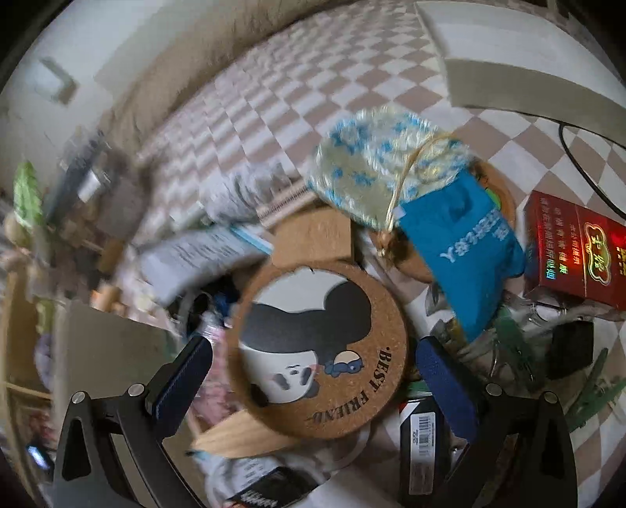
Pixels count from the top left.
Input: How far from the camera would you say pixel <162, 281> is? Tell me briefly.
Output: Roughly 135 millimetres from the viewpoint.
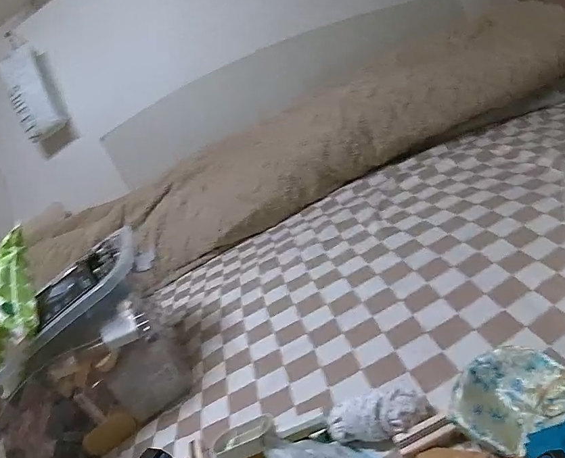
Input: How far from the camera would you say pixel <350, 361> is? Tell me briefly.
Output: Roughly 421 millimetres from the viewpoint.
